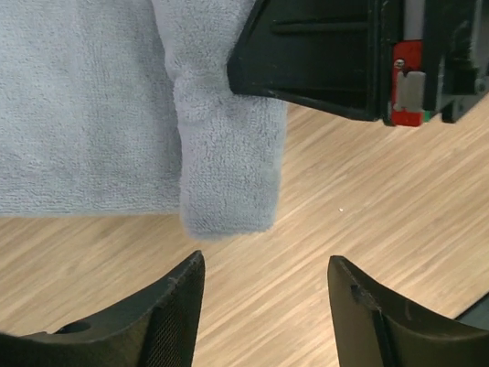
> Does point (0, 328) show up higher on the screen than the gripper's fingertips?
Nope.
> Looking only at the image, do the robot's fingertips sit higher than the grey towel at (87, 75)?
Nope.
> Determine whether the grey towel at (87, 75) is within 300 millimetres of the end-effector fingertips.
Yep.
